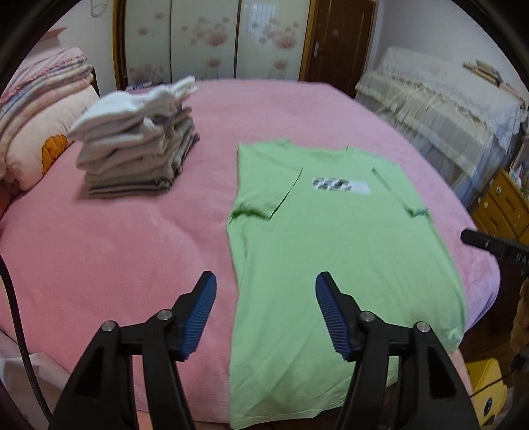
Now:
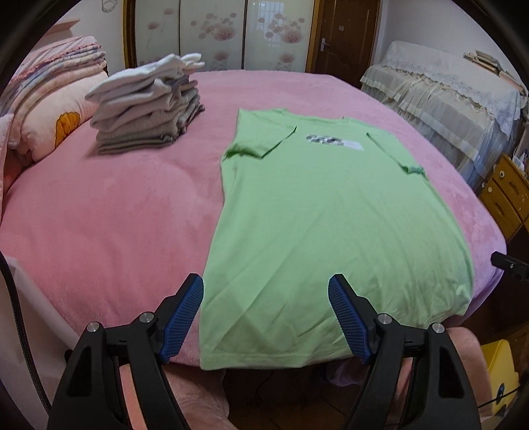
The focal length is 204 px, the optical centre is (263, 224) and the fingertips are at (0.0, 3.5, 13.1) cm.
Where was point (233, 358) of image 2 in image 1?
[257, 419]
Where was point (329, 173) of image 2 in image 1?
[339, 235]
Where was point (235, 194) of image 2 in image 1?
[249, 276]
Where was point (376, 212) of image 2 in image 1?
[382, 278]
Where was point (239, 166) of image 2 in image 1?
[248, 234]
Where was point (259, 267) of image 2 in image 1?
[279, 356]
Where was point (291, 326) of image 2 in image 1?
[308, 395]
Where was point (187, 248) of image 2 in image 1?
[208, 337]
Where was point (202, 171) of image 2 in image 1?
[208, 237]
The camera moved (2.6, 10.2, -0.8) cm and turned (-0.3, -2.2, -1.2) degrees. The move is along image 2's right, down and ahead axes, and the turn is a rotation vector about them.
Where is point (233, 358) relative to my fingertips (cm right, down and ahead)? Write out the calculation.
Match in image 1: (257, 419)
Lens distortion: too large to triangulate
Depth by eye ≈ 16.2 cm
Right of the camera ≈ -2.9 cm
Down from the camera ≈ 12.7 cm
Offset = (right, down, depth) - fingertips = (-2.9, 12.7, 16.2) - (0.0, 3.5, 13.1) = (-2.9, 9.2, 3.1) cm
Between the fingers? no
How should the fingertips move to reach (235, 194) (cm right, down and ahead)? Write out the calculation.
Match in image 1: (249, 276)
Lens distortion: small
With the camera's turn undone = (249, 276) rotated by (0.3, 2.2, 1.2) degrees = (256, 275)
Parallax in y = 275 - 194 = 81 px
Pixels from centre = 275 - 224 = 51 px
Depth = (focal length * move down - pixels from centre * move ahead) / parallax = (204 * 10.2 - 51 * (-0.8)) / 81 = (2080.8 - (-40.8)) / 81 = 2121.6 / 81 = 26.2 cm
Right of the camera = (x - centre x) * depth / focal length = (235 - 263) * 26.2 / 204 = -3.6 cm
Down from the camera = (y - centre y) * depth / focal length = (194 - 224) * 26.2 / 204 = -3.9 cm
Offset = (right, down, depth) - fingertips = (-3.6, -3.9, 26.2) - (0.0, 3.5, 13.1) = (-3.6, -7.4, 13.1) cm
Between the fingers? no
